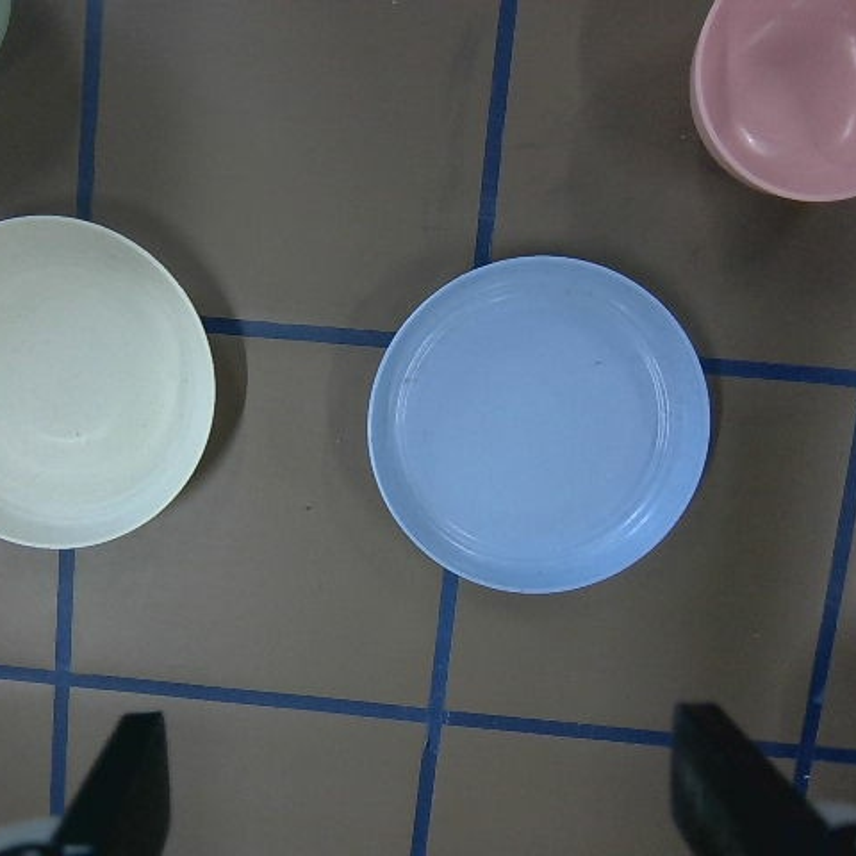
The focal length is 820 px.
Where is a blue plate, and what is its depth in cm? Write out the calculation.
Location: (541, 402)
Opposite edges: (418, 545), (659, 304)
Apparent span = √((659 − 418)² + (545 − 304)²) = 341 px
Real span ≈ 20.2 cm
Depth = focal length × real span / apparent span = 820 × 20.2 / 341 = 48.6 cm
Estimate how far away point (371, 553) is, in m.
0.53
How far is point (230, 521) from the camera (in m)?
0.53
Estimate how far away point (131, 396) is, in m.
0.51
